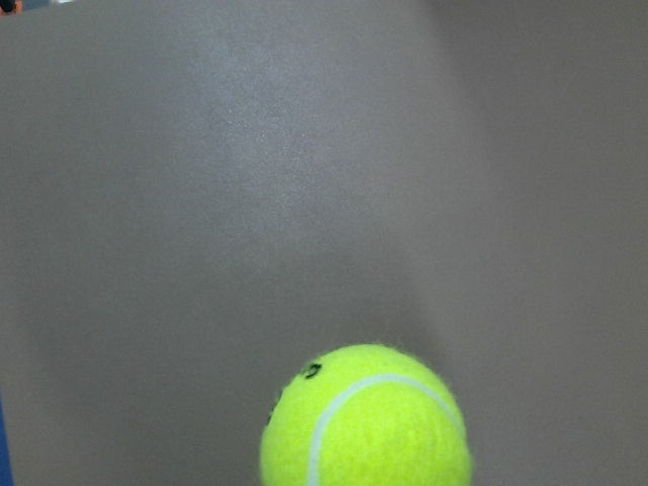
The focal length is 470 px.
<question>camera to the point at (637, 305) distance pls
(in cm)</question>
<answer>21.1 centimetres</answer>
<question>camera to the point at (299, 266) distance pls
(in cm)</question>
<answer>20.3 centimetres</answer>
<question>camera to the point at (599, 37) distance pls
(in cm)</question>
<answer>24.2 centimetres</answer>
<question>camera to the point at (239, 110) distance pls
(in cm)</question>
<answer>21.8 centimetres</answer>
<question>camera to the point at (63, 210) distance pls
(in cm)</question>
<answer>20.1 centimetres</answer>
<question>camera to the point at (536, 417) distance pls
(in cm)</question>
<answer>19.6 centimetres</answer>
